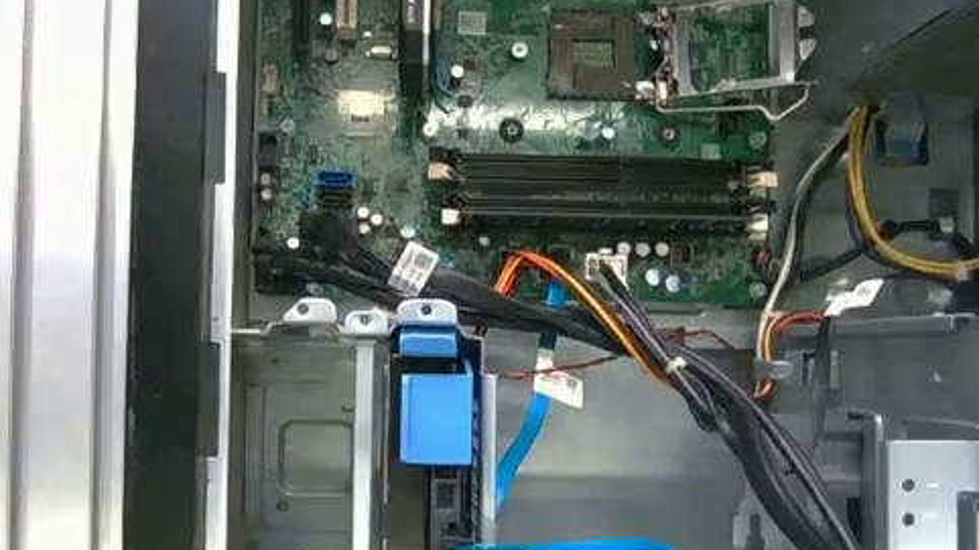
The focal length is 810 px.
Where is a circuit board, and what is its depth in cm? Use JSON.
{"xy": [466, 118], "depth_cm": 38.0}
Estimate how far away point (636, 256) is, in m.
0.38
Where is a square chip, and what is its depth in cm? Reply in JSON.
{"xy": [592, 43], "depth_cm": 38.3}
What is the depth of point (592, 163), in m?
0.38
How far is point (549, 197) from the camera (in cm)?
37.0
